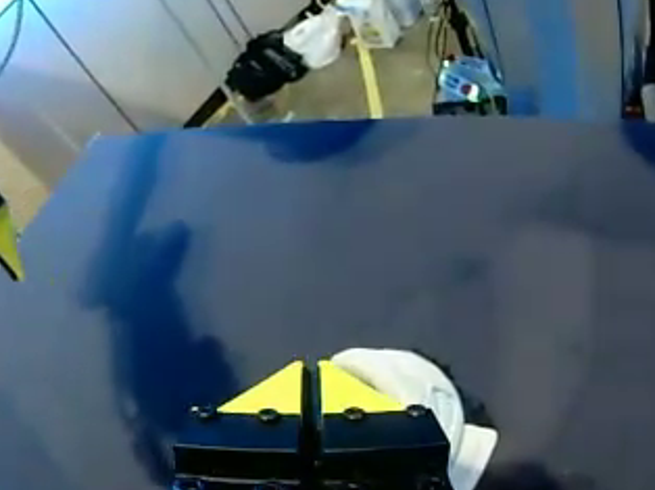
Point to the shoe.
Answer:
[447,411]

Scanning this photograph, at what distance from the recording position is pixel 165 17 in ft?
6.46

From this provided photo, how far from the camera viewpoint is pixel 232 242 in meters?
0.46

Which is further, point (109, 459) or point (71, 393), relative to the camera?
point (71, 393)

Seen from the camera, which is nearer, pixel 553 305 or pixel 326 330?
pixel 553 305

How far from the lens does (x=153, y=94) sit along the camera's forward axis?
209.0cm

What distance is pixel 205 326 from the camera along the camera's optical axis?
407 millimetres

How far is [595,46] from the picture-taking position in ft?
1.80

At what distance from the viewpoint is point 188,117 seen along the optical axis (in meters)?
2.29

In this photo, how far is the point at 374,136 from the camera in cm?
46.5

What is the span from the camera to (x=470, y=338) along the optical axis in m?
0.29

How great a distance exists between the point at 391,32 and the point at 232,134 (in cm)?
175.9

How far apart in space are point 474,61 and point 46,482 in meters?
1.24

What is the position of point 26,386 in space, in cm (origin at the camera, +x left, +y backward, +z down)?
(39.9, -47.2, 20.4)

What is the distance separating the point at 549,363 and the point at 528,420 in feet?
0.13

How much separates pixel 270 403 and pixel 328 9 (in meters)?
2.47

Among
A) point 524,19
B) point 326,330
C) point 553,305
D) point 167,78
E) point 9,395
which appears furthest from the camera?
point 167,78

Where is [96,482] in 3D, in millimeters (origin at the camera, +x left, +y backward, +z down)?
(218, -342, 239)
